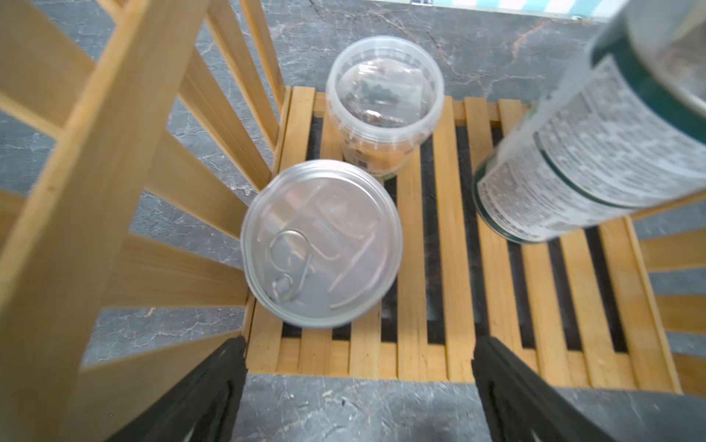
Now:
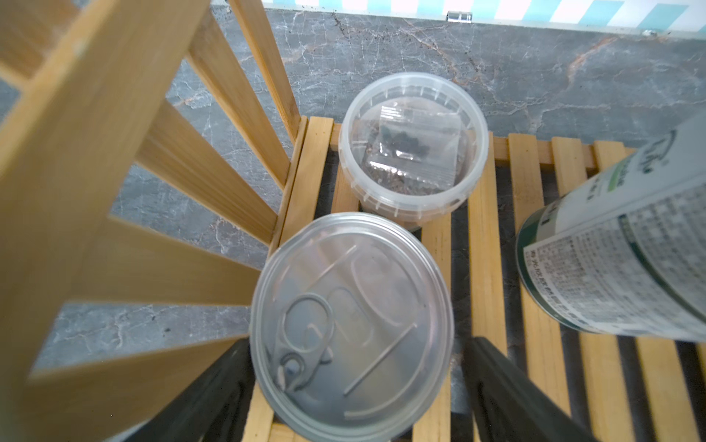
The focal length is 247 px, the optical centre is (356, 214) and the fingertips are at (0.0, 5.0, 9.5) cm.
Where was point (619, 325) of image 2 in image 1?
[543, 223]
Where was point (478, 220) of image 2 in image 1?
[442, 168]
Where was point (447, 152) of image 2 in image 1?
[413, 98]
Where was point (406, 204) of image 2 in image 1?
[383, 136]
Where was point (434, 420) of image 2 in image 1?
[413, 327]
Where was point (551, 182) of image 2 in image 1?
[500, 136]
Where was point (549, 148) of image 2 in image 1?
[497, 109]
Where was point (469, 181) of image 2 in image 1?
[430, 117]
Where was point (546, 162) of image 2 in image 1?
[494, 120]
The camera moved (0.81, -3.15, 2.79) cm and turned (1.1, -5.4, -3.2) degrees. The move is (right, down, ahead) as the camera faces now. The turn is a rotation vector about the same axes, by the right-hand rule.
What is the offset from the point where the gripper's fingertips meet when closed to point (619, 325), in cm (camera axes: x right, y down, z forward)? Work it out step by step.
Match in image 1: (543, 223)
Lens distortion: small
With the camera's turn undone = (543, 223) rotated by (-1.1, 5.4, 3.2) degrees = (582, 241)
Parallax in y = 241 - 325 = -84 px
Pixels from centre = 241 - 214 = 27 px
Depth = (focal length * move down - pixels from centre * move ahead) / parallax = (247 * (-3.15) - 27 * 2.79) / (-84) = (-778.05 - 75.33) / (-84) = -853.38 / (-84) = 10.2 cm
Right of the camera: about 10.9 cm
Down from the camera: about 4.3 cm
Offset = (right, down, depth) - fingertips = (10.9, 4.3, 10.2) - (0.0, 5.0, 9.5) = (10.9, -0.7, 0.7) cm
Is that point where the fingertips would close? no
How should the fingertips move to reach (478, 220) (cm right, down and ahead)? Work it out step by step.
Match in image 1: (442, 168)
Lens distortion: small, but non-square pixels can throw off triangulation
Depth: about 16.8 cm
Right of the camera = (x - centre x) * depth / focal length = (478 - 356) * 16.8 / 247 = 8.3 cm
Down from the camera = (y - centre y) * depth / focal length = (220 - 214) * 16.8 / 247 = 0.4 cm
Offset = (right, down, depth) - fingertips = (8.3, 0.4, 16.8) - (0.0, 5.0, 9.5) = (8.3, -4.6, 7.3) cm
Is that point where the fingertips would close? no
